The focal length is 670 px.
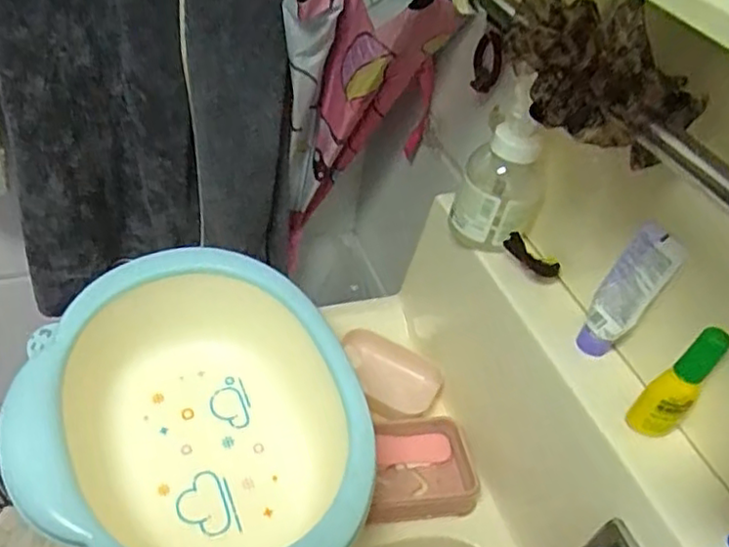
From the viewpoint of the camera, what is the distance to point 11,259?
3.097 ft

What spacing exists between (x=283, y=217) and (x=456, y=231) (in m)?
0.418

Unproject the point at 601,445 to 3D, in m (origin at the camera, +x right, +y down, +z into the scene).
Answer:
(0.221, 0.162, 0.643)

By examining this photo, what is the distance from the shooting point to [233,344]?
0.671 m

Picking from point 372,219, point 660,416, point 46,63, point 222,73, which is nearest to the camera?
point 660,416

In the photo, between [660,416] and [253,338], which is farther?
[253,338]

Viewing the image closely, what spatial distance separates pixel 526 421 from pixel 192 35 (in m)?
0.555

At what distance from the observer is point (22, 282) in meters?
0.982

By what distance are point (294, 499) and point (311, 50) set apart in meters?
0.473

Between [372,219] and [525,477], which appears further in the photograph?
[372,219]

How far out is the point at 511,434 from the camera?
684 mm

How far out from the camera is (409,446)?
0.669 metres

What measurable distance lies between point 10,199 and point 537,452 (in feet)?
2.363

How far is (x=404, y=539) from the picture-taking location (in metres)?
0.590

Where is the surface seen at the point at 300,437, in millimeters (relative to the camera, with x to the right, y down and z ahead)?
(-60, 154, 619)

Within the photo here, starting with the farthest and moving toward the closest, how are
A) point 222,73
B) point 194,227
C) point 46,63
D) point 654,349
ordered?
point 194,227 > point 222,73 > point 46,63 > point 654,349

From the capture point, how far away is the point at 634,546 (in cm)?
47.8

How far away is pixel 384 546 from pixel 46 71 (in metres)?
0.608

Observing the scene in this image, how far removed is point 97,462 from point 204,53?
47.1 centimetres

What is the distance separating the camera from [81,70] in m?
0.741

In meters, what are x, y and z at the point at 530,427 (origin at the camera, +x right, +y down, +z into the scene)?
(0.163, 0.154, 0.676)

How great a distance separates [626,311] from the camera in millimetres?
517

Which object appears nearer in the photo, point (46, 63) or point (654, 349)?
point (654, 349)
